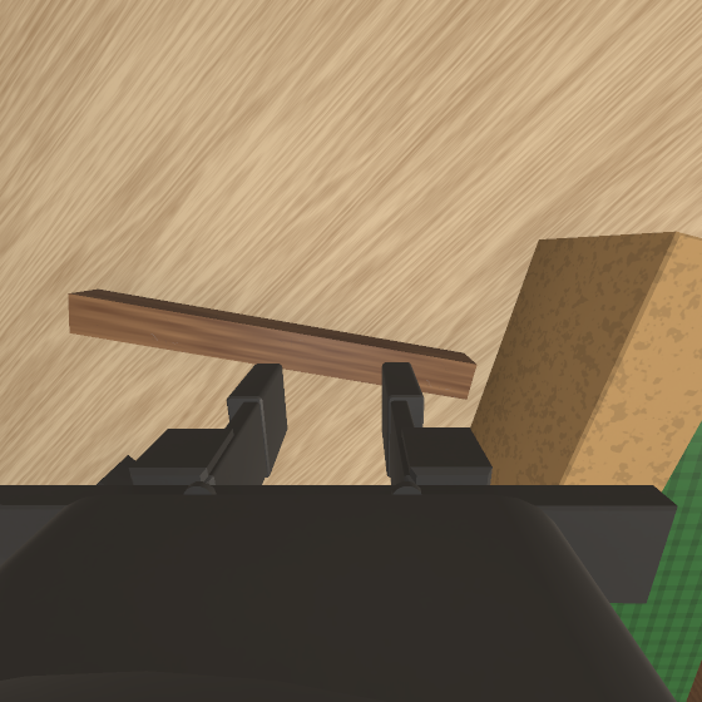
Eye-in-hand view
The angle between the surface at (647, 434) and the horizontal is 0 degrees.
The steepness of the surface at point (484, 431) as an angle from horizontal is 90 degrees.
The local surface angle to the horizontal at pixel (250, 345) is 0 degrees.
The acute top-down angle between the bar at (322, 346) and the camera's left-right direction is 10 degrees.
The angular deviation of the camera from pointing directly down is 16 degrees.
